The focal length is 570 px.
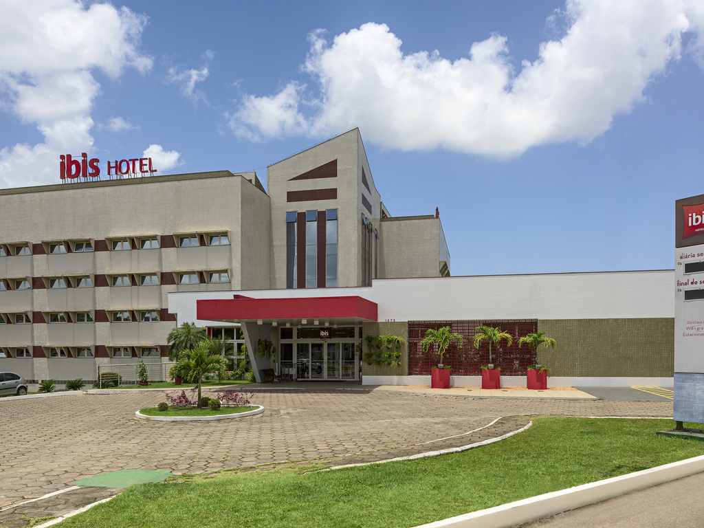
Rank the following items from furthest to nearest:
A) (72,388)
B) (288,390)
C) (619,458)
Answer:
(72,388), (288,390), (619,458)

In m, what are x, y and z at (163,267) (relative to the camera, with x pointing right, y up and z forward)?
(-14.46, -0.24, 43.41)

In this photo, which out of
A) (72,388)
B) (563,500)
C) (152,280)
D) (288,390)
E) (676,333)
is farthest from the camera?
(152,280)

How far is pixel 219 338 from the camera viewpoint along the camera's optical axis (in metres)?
37.3

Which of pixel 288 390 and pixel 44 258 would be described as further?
pixel 44 258

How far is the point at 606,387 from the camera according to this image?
92.1ft

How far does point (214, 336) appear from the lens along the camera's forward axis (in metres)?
37.3

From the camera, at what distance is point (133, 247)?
44219mm

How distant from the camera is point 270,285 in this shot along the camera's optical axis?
46.9 meters

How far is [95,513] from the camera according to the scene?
712 centimetres

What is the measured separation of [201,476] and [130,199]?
39134 mm

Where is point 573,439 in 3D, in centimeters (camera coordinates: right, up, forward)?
(455, -360, 1162)

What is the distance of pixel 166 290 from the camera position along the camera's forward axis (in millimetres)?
43094

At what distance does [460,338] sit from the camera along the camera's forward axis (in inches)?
1191

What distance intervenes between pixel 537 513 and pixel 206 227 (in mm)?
38544

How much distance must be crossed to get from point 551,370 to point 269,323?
51.9 feet

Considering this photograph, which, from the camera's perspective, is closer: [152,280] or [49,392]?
[49,392]

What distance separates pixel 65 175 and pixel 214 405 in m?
39.2

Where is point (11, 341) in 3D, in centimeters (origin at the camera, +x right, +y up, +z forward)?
(-2850, -647, 4741)

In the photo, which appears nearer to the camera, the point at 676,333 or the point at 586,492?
the point at 586,492

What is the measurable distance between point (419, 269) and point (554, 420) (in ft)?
144

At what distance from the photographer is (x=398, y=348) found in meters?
30.9

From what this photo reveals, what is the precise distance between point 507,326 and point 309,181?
76.7 ft
